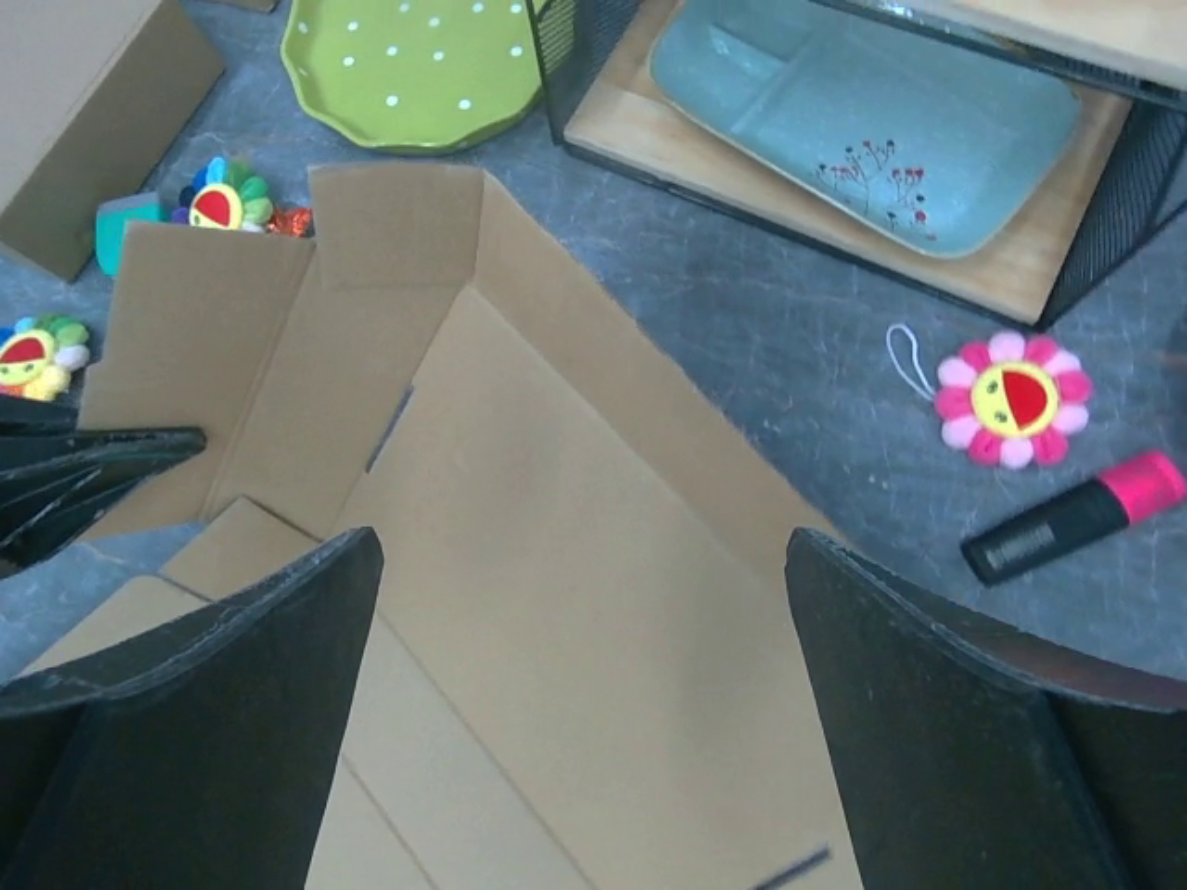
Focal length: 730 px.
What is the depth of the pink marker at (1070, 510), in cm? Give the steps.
Physical size ≈ 2.7 cm
Opposite edges: (1062, 491), (1087, 546)
Size in pixels = √((1087 - 1062)² + (546 - 491)²) = 60 px
Distance from the camera = focal length · physical size / size in pixels = 730 · 2.7 / 60 = 32.9 cm
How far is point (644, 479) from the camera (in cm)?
27.6
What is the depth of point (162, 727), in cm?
7.5
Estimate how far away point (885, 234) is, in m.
0.362
